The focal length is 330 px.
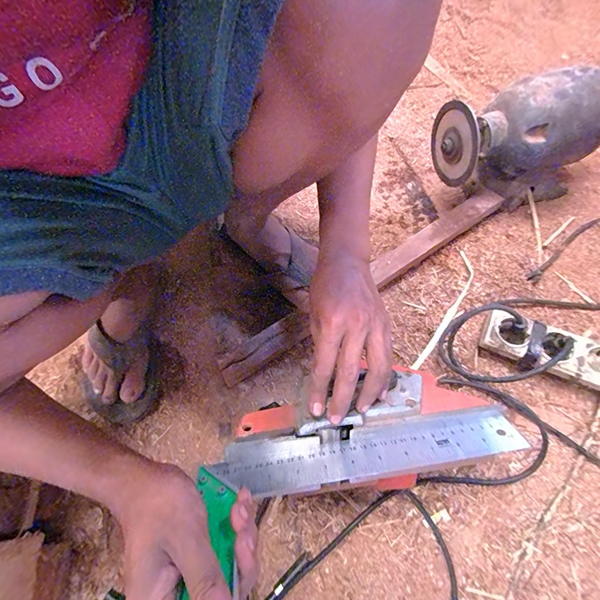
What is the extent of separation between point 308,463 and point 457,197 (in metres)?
0.562

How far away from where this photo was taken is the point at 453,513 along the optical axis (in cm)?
40.9

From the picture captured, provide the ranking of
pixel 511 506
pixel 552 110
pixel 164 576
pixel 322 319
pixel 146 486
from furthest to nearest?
pixel 552 110
pixel 511 506
pixel 322 319
pixel 146 486
pixel 164 576

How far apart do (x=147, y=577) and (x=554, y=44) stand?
1.369 meters

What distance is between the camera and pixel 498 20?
95.9cm

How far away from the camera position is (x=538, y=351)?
1.483ft

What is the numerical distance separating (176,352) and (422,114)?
73.5cm

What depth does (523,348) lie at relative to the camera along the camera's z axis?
1.499ft

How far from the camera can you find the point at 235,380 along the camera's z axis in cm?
48.8

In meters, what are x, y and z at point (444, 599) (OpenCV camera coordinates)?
(0.167, 0.346, 0.382)

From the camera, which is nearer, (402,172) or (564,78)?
(564,78)

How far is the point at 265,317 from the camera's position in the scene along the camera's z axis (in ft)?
1.720

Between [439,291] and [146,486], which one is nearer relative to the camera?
[146,486]

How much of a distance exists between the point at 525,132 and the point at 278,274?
0.426m

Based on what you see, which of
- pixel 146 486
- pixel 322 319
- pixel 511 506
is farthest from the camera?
pixel 511 506

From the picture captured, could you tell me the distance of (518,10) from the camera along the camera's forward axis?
994mm

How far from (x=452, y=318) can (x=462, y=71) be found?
2.328 ft

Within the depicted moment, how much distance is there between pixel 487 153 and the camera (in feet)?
1.731

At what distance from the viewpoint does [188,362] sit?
20.74 inches

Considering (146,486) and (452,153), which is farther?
(452,153)

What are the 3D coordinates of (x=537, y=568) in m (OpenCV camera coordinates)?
(0.275, 0.311, 0.382)

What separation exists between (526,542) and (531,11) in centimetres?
138.6

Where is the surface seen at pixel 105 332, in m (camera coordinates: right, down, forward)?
(-0.295, 0.049, 0.500)
